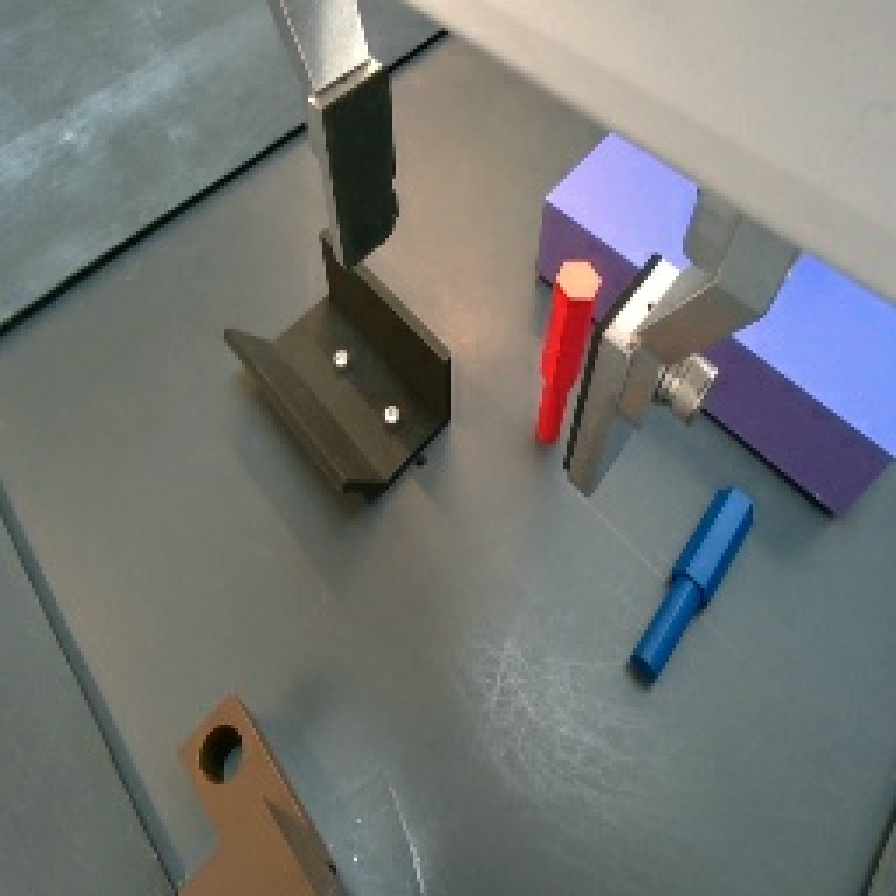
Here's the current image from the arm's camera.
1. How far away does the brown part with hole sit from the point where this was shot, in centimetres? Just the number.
16.8
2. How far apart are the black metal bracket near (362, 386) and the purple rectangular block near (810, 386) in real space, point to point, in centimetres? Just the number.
26.4
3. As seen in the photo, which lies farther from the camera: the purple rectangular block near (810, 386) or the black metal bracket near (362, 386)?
black metal bracket
